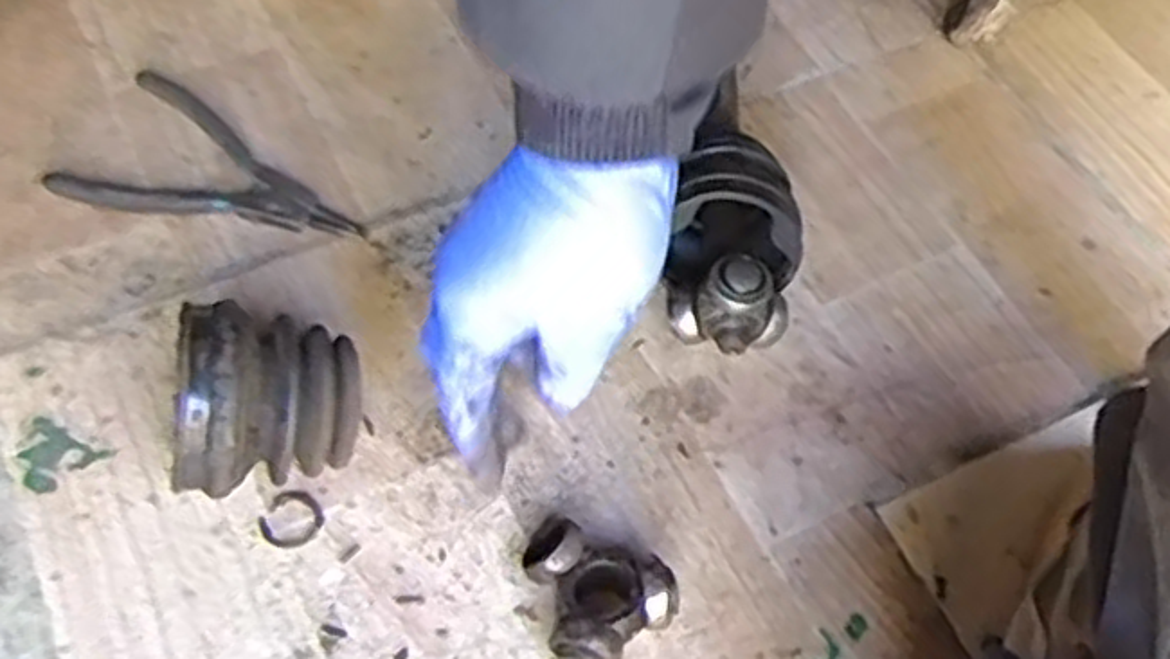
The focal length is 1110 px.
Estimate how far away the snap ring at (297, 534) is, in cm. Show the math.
Endpoints: (257, 519), (325, 519)
Physical size ≈ 3.1 cm
Size in the image = 325 - 257 = 68 px
Distance from the camera = focal length * physical size / size in the image = 1110 * 3.1 / 68 = 50.6 cm
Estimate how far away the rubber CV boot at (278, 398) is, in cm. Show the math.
Endpoints: (225, 299), (225, 496)
Physical size ≈ 8.7 cm
Size in the image = 496 - 299 = 197 px
Distance from the camera = focal length * physical size / size in the image = 1110 * 8.7 / 197 = 49.0 cm
